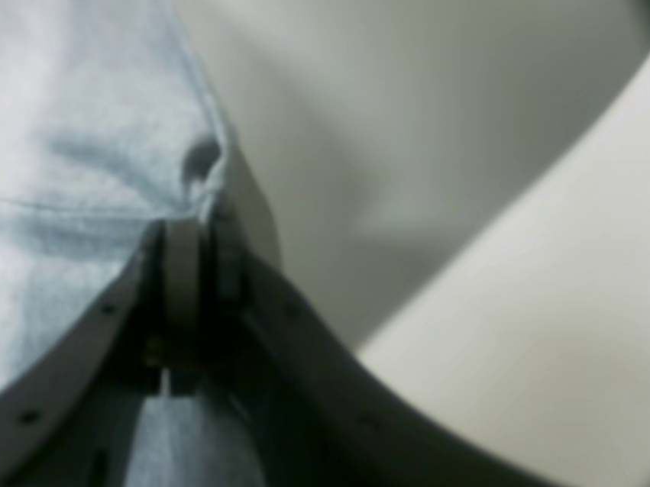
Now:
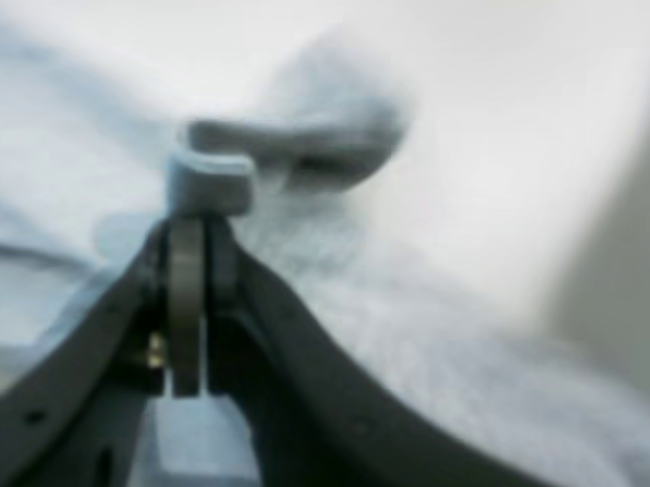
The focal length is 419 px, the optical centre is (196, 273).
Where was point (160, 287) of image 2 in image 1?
on the gripper
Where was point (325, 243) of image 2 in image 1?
out of view
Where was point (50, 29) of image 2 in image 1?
out of view
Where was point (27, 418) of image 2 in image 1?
on the gripper
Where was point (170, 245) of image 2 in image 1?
on the gripper
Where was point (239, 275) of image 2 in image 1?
on the gripper
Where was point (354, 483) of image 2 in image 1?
on the gripper
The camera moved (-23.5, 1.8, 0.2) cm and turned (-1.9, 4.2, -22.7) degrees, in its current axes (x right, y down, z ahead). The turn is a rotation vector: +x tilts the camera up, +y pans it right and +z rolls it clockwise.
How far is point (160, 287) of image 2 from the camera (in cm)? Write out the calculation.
In image 1: it moves with the camera, so can't triangulate
Depth by eye ≈ 9.4 cm
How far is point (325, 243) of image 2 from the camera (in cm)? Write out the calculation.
In image 1: out of view, so can't triangulate
Depth by eye ≈ 15.2 cm
